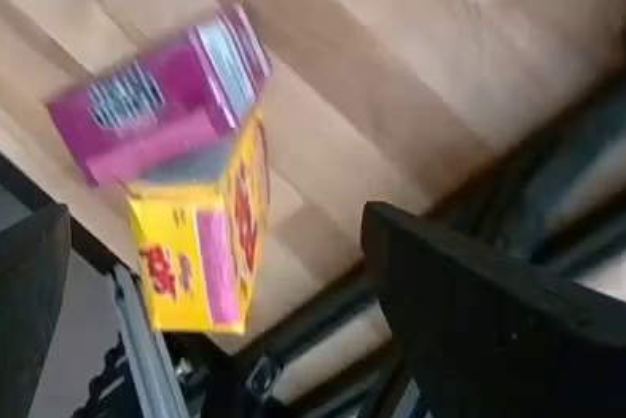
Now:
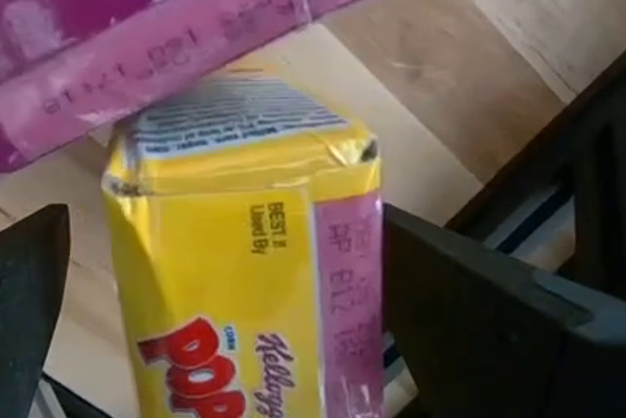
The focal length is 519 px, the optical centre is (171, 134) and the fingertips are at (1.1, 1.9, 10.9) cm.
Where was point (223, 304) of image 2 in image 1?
[165, 241]
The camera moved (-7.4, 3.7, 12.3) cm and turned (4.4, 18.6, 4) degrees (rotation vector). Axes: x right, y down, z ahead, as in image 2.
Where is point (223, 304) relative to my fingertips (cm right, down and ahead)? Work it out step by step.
Same point in image 1: (165, 241)
Lens distortion: small
With the camera's turn undone = (165, 241) rotated by (-4.4, -18.6, -4) degrees = (-2, 297)
Parallax in x = -2 − 223 = -225 px
Pixels from centre = -2 − 171 = -173 px
Depth = (focal length × move right − pixels from centre × move ahead) / parallax = (519 × (-7.4) − (-173) × 12.3) / (-225) = (-3840.6 − (-2127.9)) / (-225) = -1712.7 / (-225) = 7.6 cm
Right of the camera = (x − centre x) × depth / focal length = (223 − 171) × 7.6 / 519 = 0.8 cm
Down from the camera = (y − centre y) × depth / focal length = (304 − 134) × 7.6 / 519 = 2.5 cm
Offset = (right, down, depth) − fingertips = (0.8, 2.5, 7.6) − (1.1, 1.9, 10.9) = (-0.3, 0.6, -3.3) cm
If I closed now, would that point be between the fingertips? maybe
